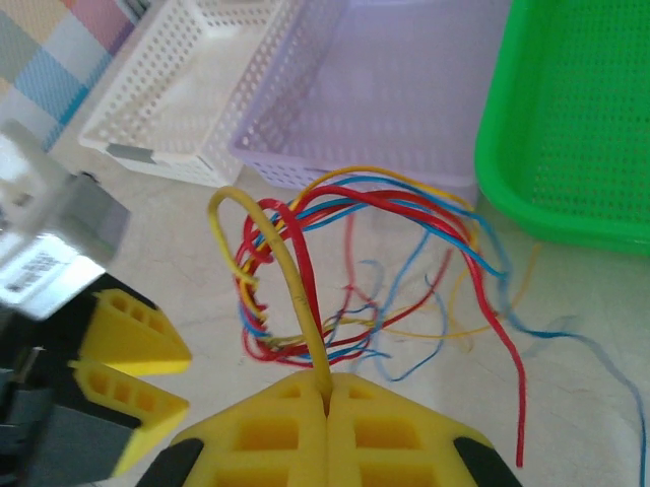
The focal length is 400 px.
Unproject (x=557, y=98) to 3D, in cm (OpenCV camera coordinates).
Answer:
(23.9, -14.7, 39.9)

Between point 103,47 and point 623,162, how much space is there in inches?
34.27

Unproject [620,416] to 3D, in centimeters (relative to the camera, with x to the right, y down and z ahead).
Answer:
(21.6, 12.4, 28.6)

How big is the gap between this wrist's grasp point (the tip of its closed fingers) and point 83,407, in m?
0.12

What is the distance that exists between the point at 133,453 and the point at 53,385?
4.7 centimetres

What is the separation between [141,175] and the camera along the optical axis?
0.56 metres

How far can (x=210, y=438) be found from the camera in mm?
64

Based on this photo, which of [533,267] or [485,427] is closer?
[485,427]

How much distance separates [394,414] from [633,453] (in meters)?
0.31

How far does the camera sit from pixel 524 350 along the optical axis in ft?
1.06

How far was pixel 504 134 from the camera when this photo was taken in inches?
12.30

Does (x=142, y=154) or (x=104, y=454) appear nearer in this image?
(x=104, y=454)

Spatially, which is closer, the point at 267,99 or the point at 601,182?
the point at 601,182

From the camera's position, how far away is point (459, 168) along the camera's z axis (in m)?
0.41

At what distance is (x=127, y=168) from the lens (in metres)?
0.58

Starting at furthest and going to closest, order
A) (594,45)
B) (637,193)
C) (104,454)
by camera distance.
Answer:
(594,45), (637,193), (104,454)

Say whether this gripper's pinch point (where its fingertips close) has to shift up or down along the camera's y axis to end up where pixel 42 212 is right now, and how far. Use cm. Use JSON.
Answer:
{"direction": "up", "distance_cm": 4.6}

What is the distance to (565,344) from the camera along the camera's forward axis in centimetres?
31.4

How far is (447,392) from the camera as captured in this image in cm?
32.8

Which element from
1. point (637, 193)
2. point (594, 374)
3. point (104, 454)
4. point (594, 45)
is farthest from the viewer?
point (594, 45)

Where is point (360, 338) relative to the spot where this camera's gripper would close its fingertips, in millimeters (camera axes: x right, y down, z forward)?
(35, 51, 276)

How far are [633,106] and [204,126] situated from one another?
49.5 centimetres

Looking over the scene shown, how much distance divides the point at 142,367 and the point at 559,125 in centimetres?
41.5

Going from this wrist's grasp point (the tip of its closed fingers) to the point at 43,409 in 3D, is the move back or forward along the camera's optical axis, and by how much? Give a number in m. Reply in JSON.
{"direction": "forward", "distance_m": 0.057}

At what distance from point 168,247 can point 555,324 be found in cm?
42.0

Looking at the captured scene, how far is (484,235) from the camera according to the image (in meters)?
0.37

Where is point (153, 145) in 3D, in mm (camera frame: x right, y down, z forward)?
(-242, -145, 578)
